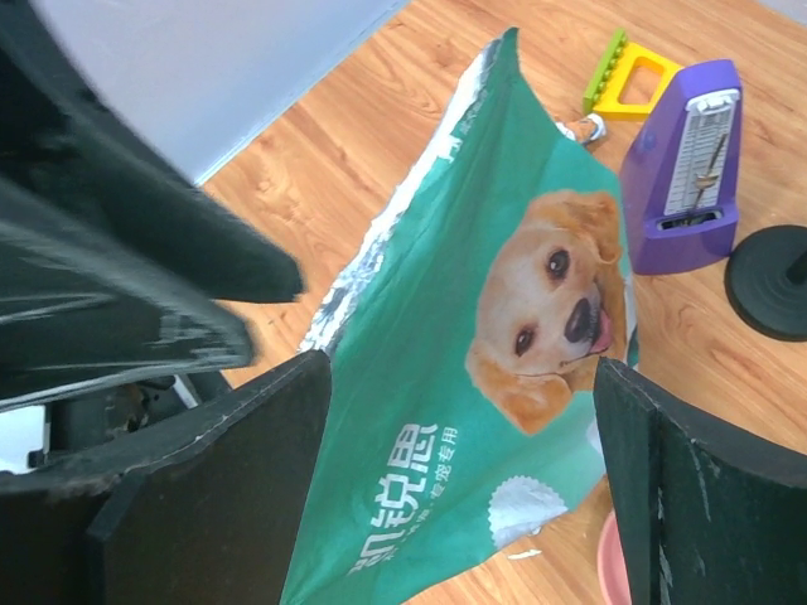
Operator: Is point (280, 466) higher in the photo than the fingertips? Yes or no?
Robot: No
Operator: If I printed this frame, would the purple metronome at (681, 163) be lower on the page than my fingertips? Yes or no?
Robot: No
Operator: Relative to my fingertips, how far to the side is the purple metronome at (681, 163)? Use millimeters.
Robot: 154 millimeters right
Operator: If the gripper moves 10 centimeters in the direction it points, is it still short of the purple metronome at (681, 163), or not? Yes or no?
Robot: Yes
